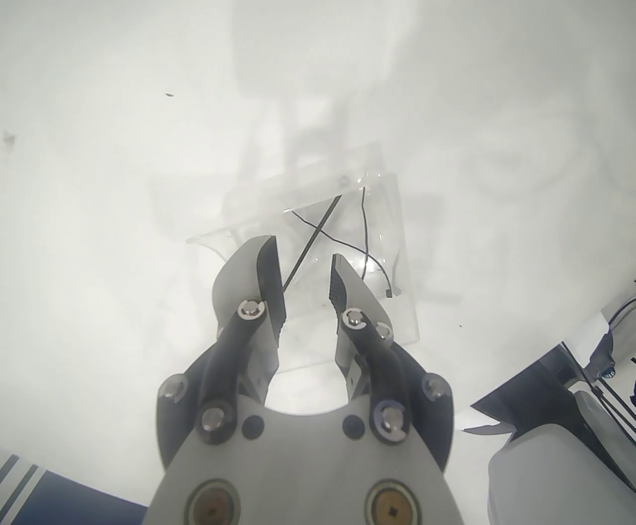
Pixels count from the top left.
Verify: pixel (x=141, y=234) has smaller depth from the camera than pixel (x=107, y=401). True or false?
True
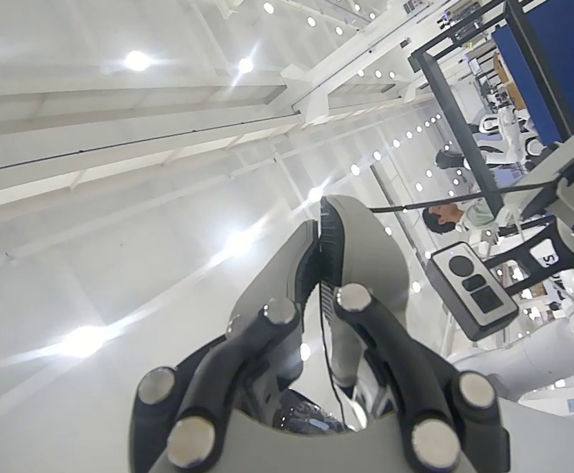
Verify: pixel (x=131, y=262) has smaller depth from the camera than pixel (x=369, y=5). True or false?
True
